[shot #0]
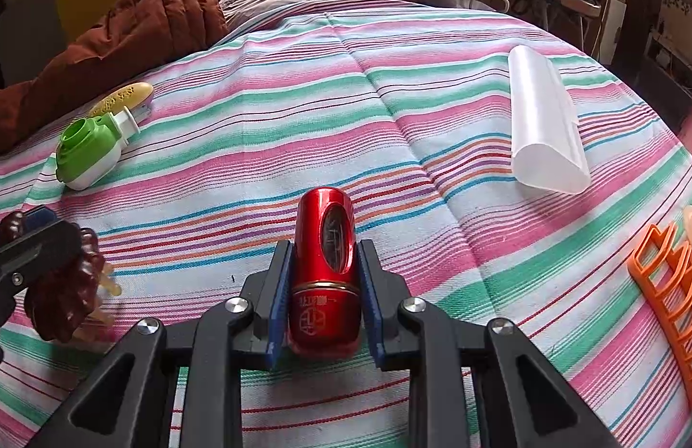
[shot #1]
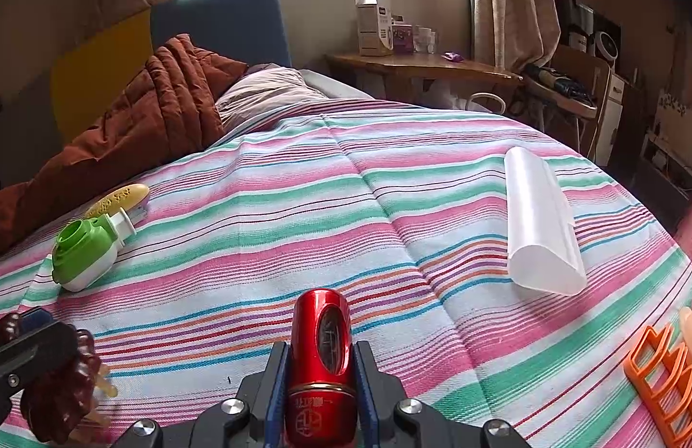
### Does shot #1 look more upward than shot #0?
Yes.

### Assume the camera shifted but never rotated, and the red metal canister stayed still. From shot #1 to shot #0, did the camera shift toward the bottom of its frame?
Yes.

